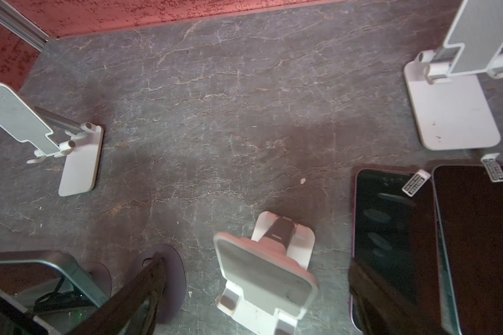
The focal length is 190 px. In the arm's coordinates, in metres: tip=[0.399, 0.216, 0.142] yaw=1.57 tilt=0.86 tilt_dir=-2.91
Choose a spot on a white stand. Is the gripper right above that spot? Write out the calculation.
White stand: pixel (248, 315)
Where the gripper would land: (260, 269)
Error right in the picture ≈ -0.038 m
Error up in the picture ≈ -0.053 m
Picture right, in the arm's axes = (cos(yaw), sin(yaw)) = (cos(1.57), sin(1.57)) = (0.001, 1.000)
Picture up, in the arm's axes = (-sin(yaw), cos(yaw)) = (-1.000, 0.001)
Move = error right * picture right + error up * picture up = -0.038 * (0.001, 1.000) + (-0.053) * (-1.000, 0.001) = (0.053, -0.038) m
Target = tip + move = (0.399, 0.216) + (0.053, -0.038) = (0.452, 0.178) m
Distance to move = sqrt(0.053^2 + (-0.038)^2) = 0.065 m
Lined up (within 0.02 m)? 0.065 >= 0.02, so no
